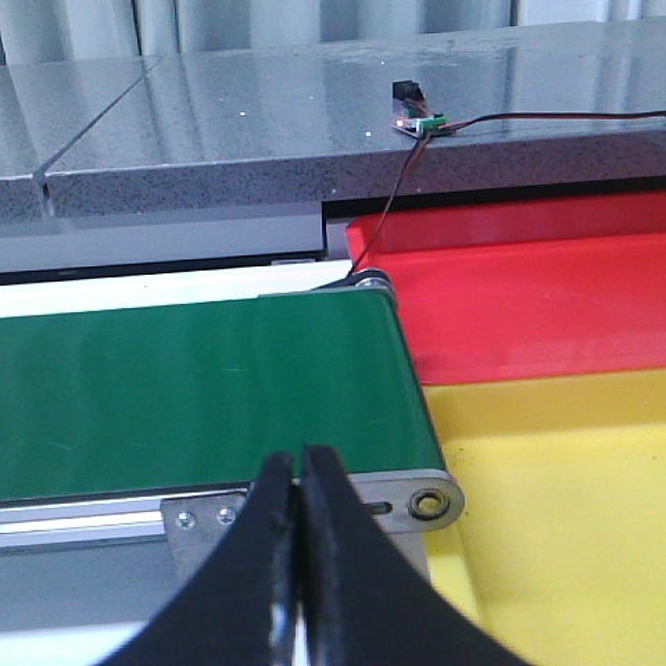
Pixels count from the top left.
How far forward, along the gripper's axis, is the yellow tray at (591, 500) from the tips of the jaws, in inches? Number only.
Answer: 7.1
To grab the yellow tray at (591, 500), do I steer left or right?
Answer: right
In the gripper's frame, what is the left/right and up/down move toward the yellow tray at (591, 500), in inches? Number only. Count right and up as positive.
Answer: 5.4, -5.0
